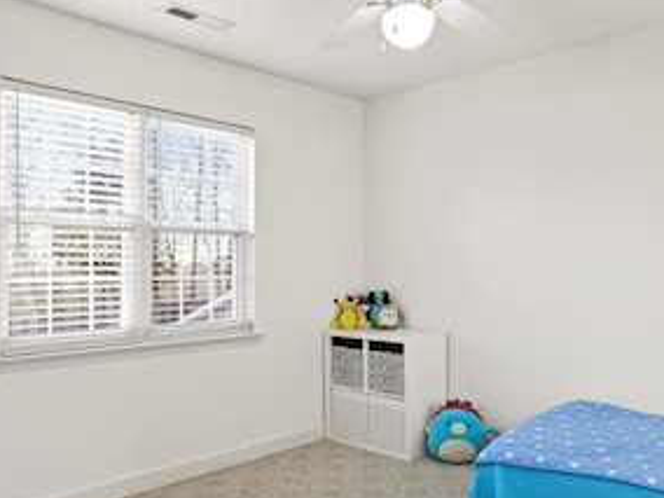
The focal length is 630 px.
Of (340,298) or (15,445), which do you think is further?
(340,298)

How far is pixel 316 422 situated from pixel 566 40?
9.83 ft

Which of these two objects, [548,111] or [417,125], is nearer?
[548,111]

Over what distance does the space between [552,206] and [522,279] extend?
499 mm

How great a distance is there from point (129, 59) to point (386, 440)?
9.09ft

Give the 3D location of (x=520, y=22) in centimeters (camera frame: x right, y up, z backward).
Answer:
(103, 122, -335)

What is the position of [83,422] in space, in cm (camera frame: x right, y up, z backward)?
(-128, -91, -337)

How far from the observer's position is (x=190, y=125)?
3.91 meters

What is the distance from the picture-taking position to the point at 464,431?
149 inches

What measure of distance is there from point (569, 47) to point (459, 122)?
866mm

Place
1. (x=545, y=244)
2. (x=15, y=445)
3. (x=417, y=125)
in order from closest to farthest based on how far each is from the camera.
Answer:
(x=15, y=445) < (x=545, y=244) < (x=417, y=125)

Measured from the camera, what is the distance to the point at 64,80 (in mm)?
3382

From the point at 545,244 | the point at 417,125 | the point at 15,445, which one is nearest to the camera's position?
the point at 15,445

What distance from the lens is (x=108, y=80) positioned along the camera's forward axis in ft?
11.6

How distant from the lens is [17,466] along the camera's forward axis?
3.14 metres

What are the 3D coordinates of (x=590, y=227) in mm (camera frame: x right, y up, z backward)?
(1542, 121, -3593)

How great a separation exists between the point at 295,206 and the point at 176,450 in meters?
1.76

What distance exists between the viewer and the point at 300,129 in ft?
14.7

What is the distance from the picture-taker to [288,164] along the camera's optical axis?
439 cm

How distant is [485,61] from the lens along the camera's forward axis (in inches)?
157

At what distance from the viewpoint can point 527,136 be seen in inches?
154

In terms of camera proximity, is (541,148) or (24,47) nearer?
(24,47)

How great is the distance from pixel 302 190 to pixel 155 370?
1.59 meters
